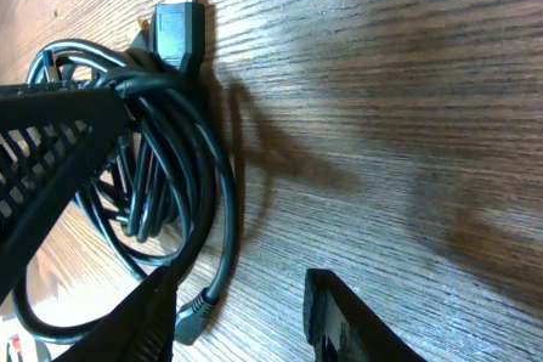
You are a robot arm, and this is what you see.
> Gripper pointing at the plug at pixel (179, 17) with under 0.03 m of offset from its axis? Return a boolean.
false
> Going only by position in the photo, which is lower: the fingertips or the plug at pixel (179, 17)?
the fingertips
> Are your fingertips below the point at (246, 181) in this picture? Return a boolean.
true
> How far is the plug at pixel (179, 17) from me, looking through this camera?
0.158 m
